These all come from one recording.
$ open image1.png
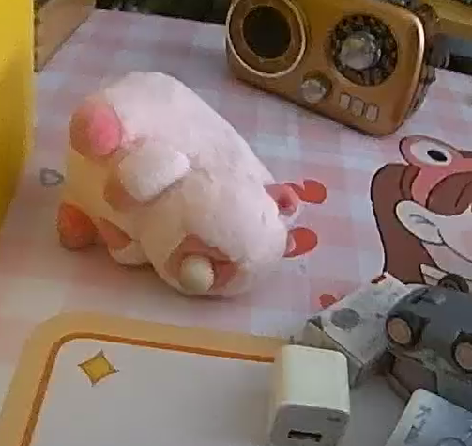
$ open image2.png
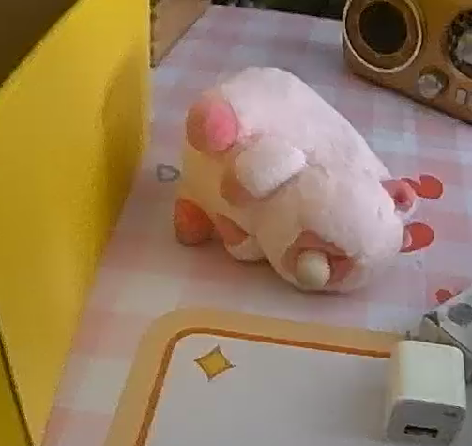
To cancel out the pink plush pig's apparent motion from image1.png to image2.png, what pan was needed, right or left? right
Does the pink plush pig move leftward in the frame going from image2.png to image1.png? yes
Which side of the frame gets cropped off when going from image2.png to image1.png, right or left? left
